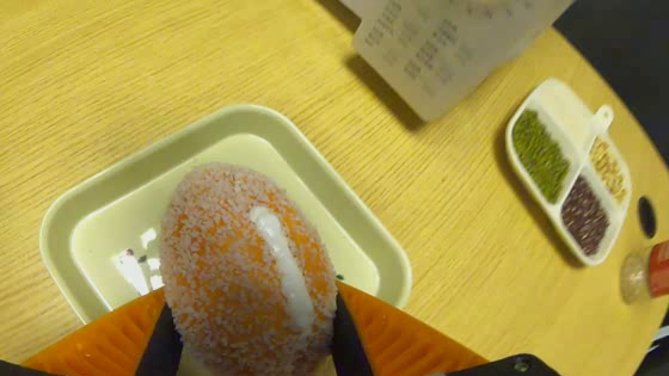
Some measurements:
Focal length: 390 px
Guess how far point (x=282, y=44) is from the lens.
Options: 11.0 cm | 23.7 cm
23.7 cm
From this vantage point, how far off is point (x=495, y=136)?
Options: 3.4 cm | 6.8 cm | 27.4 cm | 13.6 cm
27.4 cm
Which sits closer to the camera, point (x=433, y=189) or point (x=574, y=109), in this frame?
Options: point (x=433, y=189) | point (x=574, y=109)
point (x=433, y=189)
